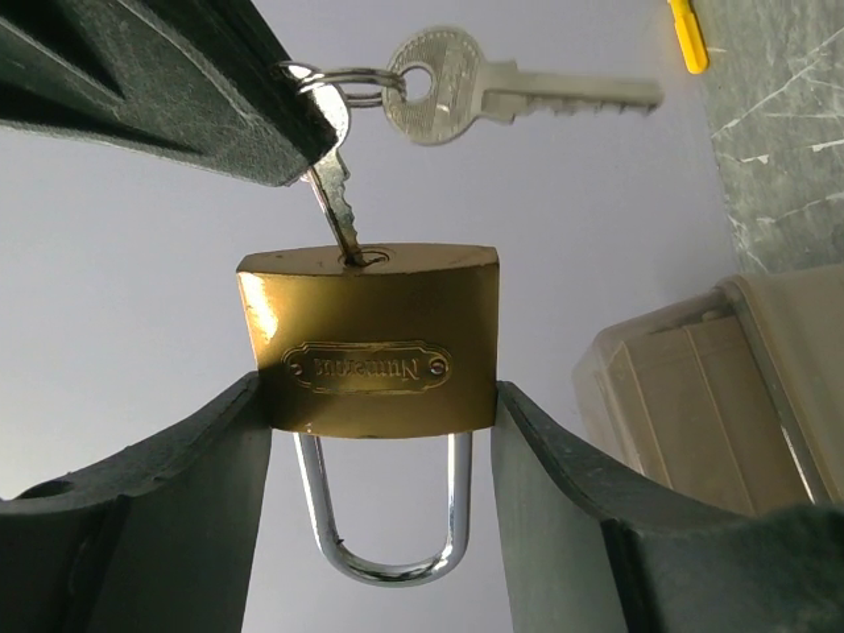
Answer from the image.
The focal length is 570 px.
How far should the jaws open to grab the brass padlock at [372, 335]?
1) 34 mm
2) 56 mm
2)
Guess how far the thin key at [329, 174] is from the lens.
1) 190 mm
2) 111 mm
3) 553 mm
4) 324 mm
2)
